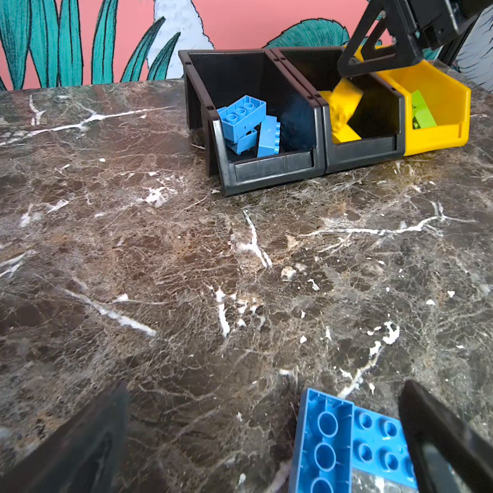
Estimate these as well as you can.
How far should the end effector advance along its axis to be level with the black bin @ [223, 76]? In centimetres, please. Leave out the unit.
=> 35.2
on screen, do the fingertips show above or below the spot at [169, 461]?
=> above
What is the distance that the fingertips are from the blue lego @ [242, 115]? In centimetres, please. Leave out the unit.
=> 29.5
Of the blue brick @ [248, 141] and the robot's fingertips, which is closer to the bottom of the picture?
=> the robot's fingertips
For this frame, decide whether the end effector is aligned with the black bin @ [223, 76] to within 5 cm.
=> nope
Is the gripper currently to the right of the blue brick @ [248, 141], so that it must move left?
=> yep
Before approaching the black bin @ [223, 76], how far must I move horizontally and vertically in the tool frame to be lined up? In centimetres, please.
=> 4.3 left, then 10.2 up
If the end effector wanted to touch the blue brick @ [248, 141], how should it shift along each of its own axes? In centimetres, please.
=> 1.1 left, then 3.4 up, then 29.5 forward
